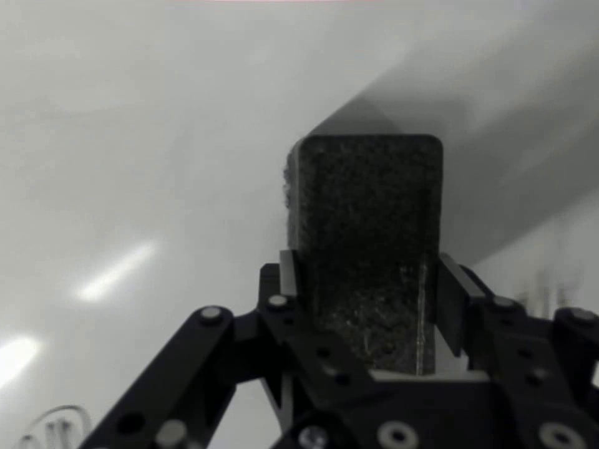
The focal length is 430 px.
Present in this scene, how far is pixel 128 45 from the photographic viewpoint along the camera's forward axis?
16.3 centimetres

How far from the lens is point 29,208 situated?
16.9 cm

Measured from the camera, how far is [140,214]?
0.575ft

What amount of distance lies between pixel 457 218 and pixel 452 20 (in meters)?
0.079

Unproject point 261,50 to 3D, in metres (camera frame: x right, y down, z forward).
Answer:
(-0.015, -0.068, 0.167)

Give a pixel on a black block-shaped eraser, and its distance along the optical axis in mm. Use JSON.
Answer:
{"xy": [368, 206], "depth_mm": 148}

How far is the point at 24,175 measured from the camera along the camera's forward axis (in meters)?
0.167

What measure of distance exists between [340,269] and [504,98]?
0.323 feet

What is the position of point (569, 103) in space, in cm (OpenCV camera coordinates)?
(10.8, -4.9, 17.7)

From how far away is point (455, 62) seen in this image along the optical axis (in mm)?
172

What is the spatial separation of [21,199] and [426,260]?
15.9 cm

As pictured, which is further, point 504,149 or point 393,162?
point 504,149

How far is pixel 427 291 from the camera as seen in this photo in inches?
5.97

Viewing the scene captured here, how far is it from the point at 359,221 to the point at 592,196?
0.109 m

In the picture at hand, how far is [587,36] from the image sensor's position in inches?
6.78

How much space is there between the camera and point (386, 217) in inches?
5.85
